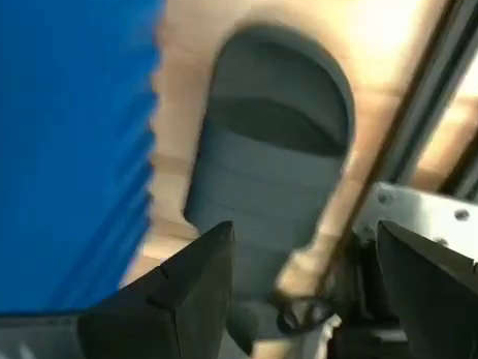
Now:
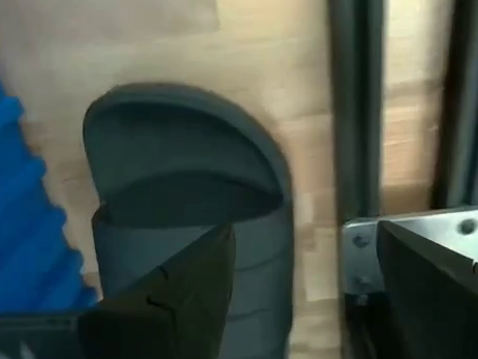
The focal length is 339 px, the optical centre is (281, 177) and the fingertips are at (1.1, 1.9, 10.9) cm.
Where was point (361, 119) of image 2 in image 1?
[429, 109]
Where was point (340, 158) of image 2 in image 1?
[396, 135]
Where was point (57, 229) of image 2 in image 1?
[149, 114]
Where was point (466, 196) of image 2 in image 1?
[470, 193]
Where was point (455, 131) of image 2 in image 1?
out of view
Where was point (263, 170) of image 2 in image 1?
[340, 125]
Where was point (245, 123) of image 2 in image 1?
[344, 86]
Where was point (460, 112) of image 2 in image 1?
out of view
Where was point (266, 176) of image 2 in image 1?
[339, 130]
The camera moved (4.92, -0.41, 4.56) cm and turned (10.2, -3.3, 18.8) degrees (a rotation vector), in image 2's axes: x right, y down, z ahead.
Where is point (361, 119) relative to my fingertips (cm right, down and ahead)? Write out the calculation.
Match in image 1: (429, 109)
Lens distortion: small
Corrected for the turn = (429, 109) rotated by (-10.2, 3.3, -18.8) degrees = (427, 122)
Shift in x = 427 - 361 = 66 px
Pixels from centre = 427 - 281 = 146 px
Depth = (focal length * move right - pixels from centre * move ahead) / shift = (339 * 4.92 - 146 * 4.56) / 66 = (1667.88 - 665.76) / 66 = 1002.12 / 66 = 15.2 cm
Right of the camera = (x - centre x) * depth / focal length = (361 - 281) * 15.2 / 339 = 3.6 cm
Down from the camera = (y - centre y) * depth / focal length = (119 - 177) * 15.2 / 339 = -2.6 cm
From the fingertips = (right, down, depth) - fingertips = (3.6, -2.6, 15.2) - (1.1, 1.9, 10.9) = (2.5, -4.5, 4.3) cm
Between the fingers? no
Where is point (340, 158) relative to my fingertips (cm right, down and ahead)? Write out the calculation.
Match in image 1: (396, 135)
Lens distortion: small
Corrected for the turn = (396, 135) rotated by (-10.2, 3.3, -18.8) degrees = (406, 156)
Shift in x = 406 - 340 = 66 px
Pixels from centre = 406 - 281 = 125 px
Depth = (focal length * move right - pixels from centre * move ahead) / shift = (339 * 4.92 - 125 * 4.56) / 66 = (1667.88 - 570) / 66 = 1097.88 / 66 = 16.6 cm
Right of the camera = (x - centre x) * depth / focal length = (340 - 281) * 16.6 / 339 = 2.9 cm
Down from the camera = (y - centre y) * depth / focal length = (158 - 177) * 16.6 / 339 = -0.9 cm
From the fingertips = (right, down, depth) - fingertips = (2.9, -0.9, 16.6) - (1.1, 1.9, 10.9) = (1.8, -2.8, 5.7) cm
Between the fingers? no
